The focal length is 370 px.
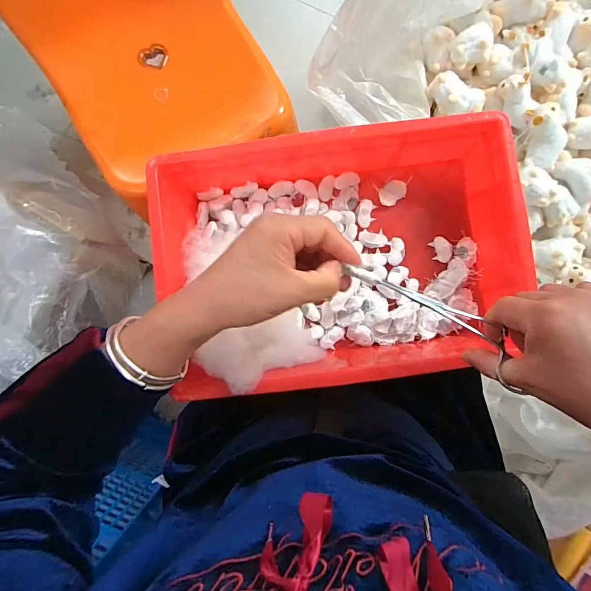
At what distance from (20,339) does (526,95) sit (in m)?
0.97

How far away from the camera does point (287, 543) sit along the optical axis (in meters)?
0.26

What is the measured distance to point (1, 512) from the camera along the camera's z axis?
0.27 meters

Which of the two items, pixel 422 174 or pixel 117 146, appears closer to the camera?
pixel 422 174

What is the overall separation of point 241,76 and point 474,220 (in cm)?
45.8

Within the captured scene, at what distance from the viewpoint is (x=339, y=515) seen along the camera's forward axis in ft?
0.94

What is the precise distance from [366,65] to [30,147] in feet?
2.02

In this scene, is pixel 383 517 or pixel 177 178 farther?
pixel 177 178

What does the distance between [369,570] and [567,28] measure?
39.57 inches

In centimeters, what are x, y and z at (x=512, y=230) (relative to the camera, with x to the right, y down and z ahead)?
(22.1, -6.8, 35.2)

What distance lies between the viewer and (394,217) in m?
0.43

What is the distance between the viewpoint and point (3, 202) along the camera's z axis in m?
0.57

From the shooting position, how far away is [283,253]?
266 mm

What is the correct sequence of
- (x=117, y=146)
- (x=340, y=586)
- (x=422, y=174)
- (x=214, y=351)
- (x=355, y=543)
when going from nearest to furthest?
(x=340, y=586) < (x=355, y=543) < (x=214, y=351) < (x=422, y=174) < (x=117, y=146)

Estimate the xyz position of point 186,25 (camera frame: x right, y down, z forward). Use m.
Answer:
(-0.180, -0.457, 0.600)

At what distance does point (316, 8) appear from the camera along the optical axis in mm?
926

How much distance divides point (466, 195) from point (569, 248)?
0.49 meters

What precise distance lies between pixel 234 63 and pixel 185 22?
0.10 m

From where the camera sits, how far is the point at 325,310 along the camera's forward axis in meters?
0.44

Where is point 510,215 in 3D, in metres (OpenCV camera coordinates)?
(0.215, -0.081, 0.345)

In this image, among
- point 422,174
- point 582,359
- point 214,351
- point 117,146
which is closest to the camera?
point 582,359

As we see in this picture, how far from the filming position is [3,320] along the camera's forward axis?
59.1 centimetres
